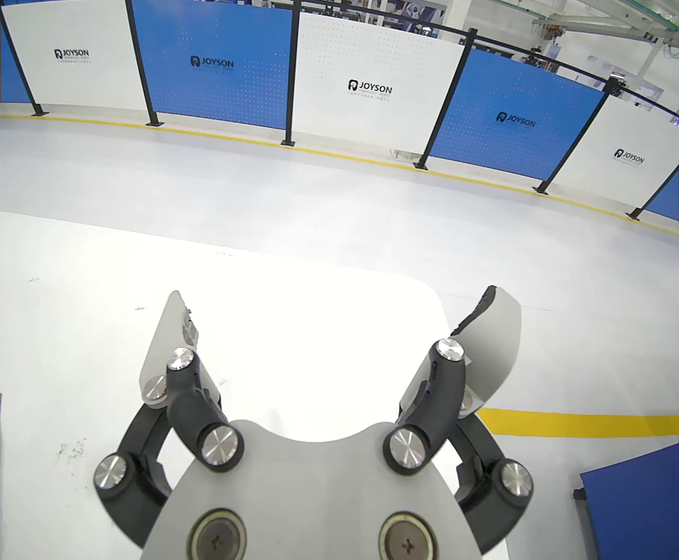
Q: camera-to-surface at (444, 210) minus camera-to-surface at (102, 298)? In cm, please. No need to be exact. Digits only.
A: 164
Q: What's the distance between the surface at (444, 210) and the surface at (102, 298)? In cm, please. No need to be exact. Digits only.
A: 216
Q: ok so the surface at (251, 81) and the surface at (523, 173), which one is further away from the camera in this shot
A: surface at (523, 173)
